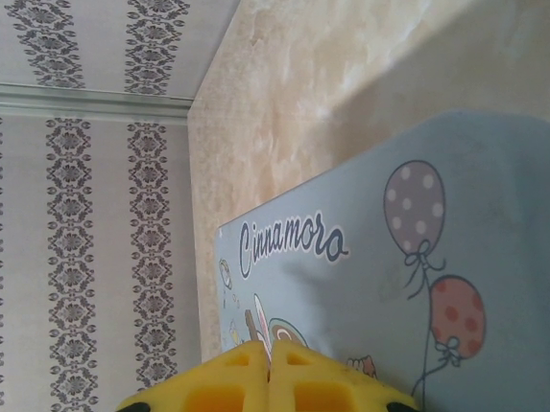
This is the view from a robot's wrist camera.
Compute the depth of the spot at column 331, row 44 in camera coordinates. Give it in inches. Estimated at 9.2 in.
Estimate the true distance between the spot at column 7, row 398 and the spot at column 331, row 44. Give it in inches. Just about 27.2 in.
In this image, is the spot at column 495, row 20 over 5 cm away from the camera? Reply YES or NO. YES
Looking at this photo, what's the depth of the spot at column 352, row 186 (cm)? 9.0 cm or so.
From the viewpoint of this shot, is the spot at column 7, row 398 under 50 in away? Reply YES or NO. YES
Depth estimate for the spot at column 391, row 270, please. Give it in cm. 7.6 cm.
